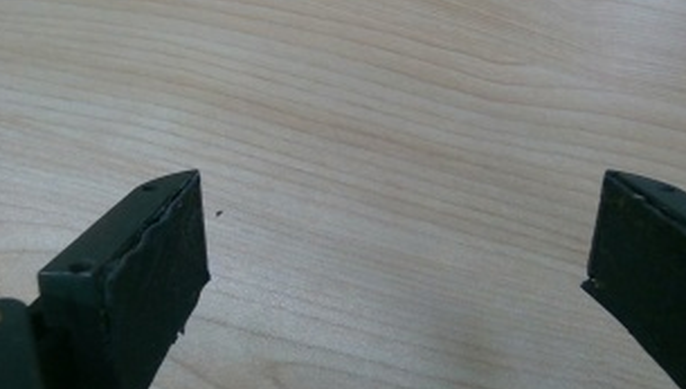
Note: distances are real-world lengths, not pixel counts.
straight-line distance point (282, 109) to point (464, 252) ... 7.5 centimetres.
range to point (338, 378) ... 12.5 centimetres.
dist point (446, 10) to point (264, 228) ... 11.4 centimetres.
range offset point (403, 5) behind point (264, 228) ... 4.6 centimetres.
